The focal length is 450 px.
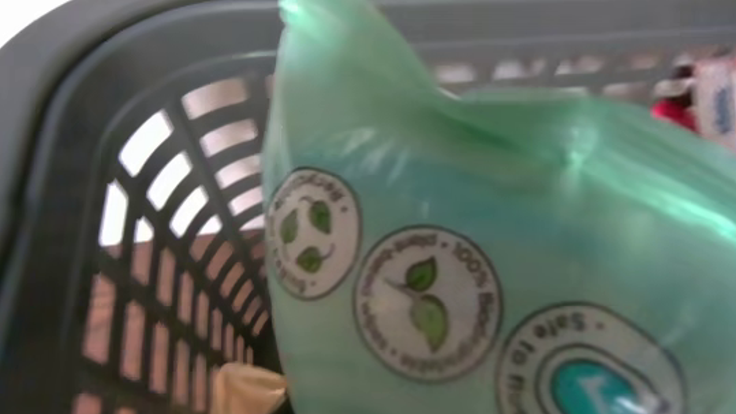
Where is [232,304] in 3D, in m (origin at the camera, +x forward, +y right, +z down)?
(0.269, -0.080, 0.058)

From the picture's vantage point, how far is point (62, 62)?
0.446ft

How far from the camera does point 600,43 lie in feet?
0.693

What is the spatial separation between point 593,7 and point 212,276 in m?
0.230

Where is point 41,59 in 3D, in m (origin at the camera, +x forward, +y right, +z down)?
(0.135, -0.097, -0.044)

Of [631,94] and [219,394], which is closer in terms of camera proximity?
[219,394]

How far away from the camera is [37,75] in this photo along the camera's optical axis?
0.430 feet

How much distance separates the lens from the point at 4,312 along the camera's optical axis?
0.099 m

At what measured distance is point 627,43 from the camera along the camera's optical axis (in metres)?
0.214

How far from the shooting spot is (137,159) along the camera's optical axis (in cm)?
17.1

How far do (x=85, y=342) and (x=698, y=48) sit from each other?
0.976 ft

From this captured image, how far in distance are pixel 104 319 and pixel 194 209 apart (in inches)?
3.27

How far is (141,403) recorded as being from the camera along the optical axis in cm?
15.4

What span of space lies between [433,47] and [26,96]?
14.7 cm

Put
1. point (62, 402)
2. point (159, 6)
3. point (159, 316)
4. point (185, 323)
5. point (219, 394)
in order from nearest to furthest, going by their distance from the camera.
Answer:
point (62, 402) → point (159, 6) → point (159, 316) → point (185, 323) → point (219, 394)

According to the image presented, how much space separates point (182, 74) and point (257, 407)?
0.170 m

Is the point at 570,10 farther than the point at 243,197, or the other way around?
the point at 243,197

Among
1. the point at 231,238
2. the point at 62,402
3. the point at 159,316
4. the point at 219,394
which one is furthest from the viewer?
the point at 231,238

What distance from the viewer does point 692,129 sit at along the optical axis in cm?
25.0

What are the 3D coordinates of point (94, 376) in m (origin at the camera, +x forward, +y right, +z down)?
(0.128, -0.077, 0.048)

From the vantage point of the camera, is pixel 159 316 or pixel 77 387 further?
pixel 159 316

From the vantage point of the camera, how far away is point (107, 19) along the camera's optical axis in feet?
0.487

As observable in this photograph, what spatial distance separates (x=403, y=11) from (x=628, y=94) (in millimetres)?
157
